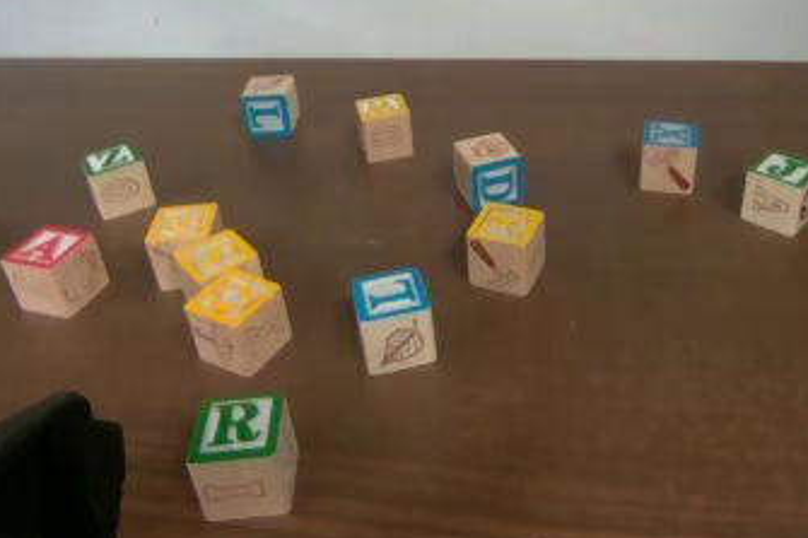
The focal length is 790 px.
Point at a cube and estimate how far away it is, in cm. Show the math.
Location: (389, 293)
Endpoints: (387, 274), (403, 367)
Size in pixels = √((403 − 387)² + (367 − 274)²) = 94 px
Physical size ≈ 4.0 cm
Distance = focal length × physical size / size in pixels = 790 × 4.0 / 94 = 33.6 cm
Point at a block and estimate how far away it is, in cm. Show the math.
Location: (239, 462)
Endpoints: (236, 399), (248, 517)
Size in pixels = √((248 − 236)² + (517 − 399)²) = 119 px
Physical size ≈ 4.1 cm
Distance = focal length × physical size / size in pixels = 790 × 4.1 / 119 = 27.2 cm
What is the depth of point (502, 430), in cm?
30.9
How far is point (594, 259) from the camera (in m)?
0.404
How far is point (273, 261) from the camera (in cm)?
41.1
